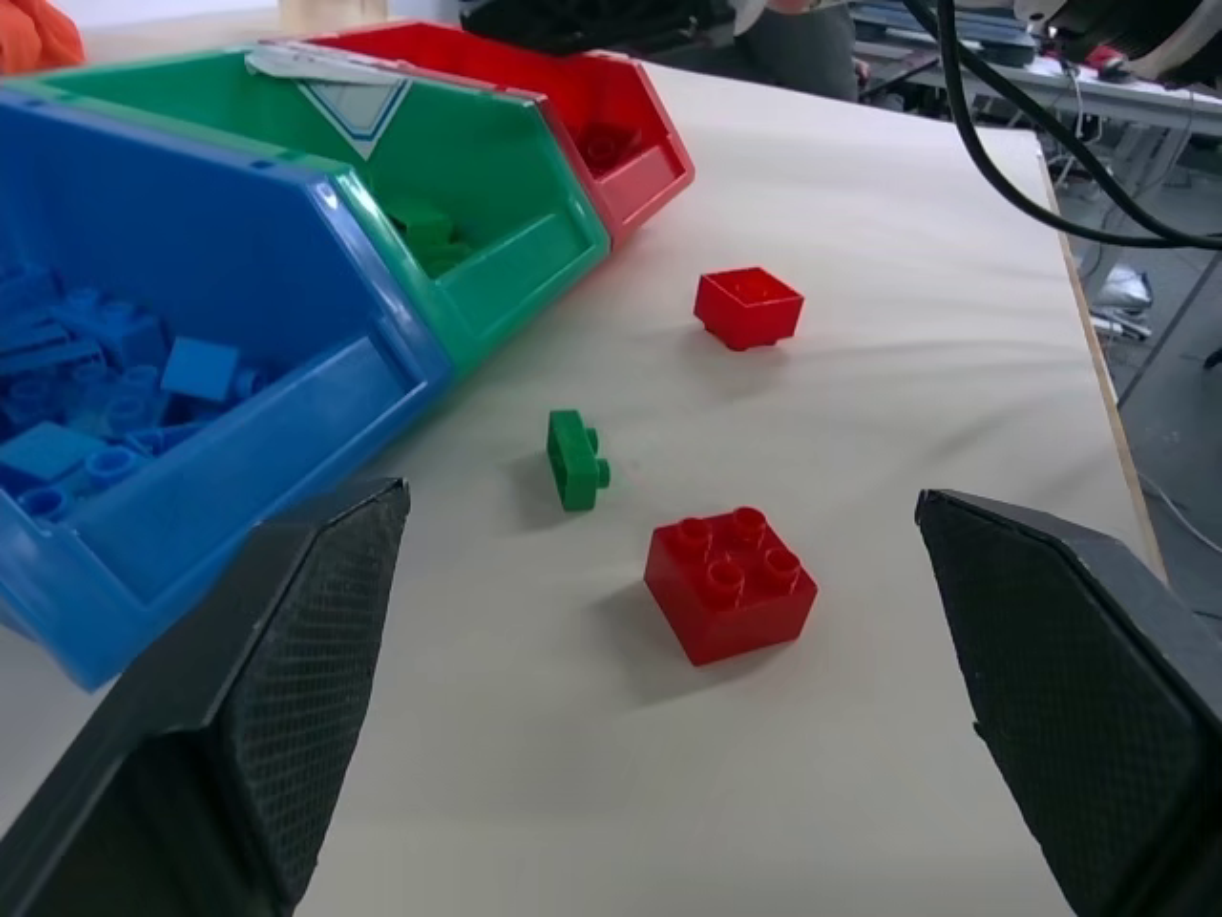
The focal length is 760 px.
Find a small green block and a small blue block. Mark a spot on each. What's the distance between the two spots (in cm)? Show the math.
Small green block: pixel (579, 472), depth ≈ 21.6 cm
Small blue block: pixel (201, 367), depth ≈ 20.4 cm
Offset across the image ≈ 10.7 cm
Depth offset = 21.6 - 20.4 = 1.2 cm
Distance = sqrt(offset across the image^2 + depth offset^2) = sqrt(10.7^2 + 1.2^2) = 10.8 cm
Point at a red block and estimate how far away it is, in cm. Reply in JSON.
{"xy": [736, 593], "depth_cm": 17.3}
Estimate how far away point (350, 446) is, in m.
0.185
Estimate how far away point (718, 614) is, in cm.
17.4
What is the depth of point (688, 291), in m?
0.349
